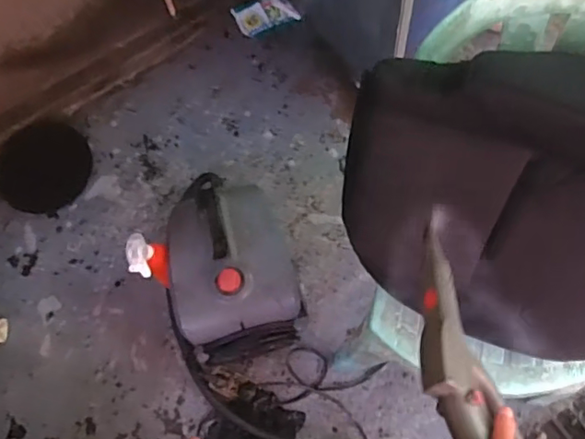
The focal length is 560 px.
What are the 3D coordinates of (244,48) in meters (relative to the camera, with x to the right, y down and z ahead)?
(-0.142, -0.516, 1.720)

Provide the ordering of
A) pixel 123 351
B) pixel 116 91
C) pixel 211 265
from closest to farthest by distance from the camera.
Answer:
pixel 211 265
pixel 123 351
pixel 116 91

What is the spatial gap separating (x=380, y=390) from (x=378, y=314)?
0.470 meters

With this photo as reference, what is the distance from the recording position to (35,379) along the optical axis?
1.562m

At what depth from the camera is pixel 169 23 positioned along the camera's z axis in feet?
5.533

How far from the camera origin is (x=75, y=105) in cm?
172.3

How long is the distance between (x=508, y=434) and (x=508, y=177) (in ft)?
1.085

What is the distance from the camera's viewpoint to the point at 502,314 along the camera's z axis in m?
0.871

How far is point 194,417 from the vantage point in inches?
56.98

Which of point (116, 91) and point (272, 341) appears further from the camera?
point (116, 91)

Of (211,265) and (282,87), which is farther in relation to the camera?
(282,87)

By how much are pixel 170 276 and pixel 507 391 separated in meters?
0.784

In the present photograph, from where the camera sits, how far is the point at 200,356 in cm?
146.4

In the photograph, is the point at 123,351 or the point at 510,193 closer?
the point at 510,193

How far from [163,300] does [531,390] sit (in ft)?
3.133

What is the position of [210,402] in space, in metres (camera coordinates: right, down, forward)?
(-0.209, 0.470, 1.437)

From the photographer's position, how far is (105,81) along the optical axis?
173.4 centimetres

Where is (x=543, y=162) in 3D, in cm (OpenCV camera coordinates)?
(30.1, -6.8, 65.7)

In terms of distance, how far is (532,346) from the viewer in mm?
897

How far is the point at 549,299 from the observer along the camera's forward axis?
0.827m

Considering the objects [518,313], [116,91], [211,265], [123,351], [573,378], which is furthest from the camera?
[116,91]

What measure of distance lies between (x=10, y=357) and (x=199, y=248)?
2.326ft

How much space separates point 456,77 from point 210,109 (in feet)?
3.786
